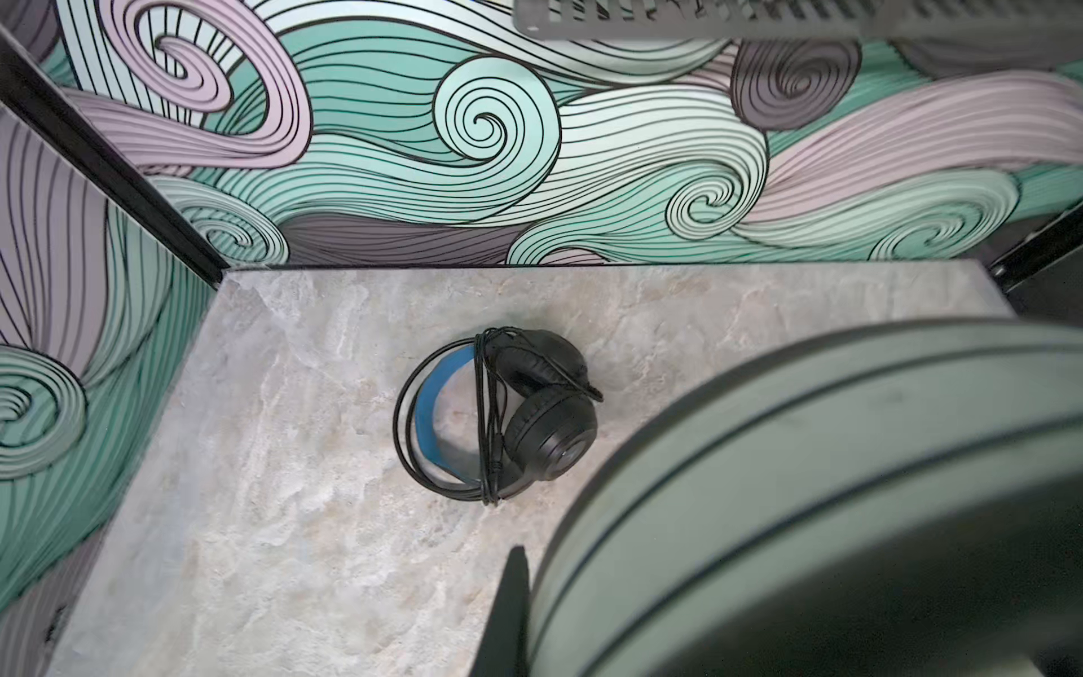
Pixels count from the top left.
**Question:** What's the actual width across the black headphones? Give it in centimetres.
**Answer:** It measures about 23.5 cm.

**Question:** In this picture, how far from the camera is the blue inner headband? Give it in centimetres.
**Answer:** Looks like 45.8 cm.

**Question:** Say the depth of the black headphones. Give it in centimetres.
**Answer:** It's roughly 38.8 cm from the lens.

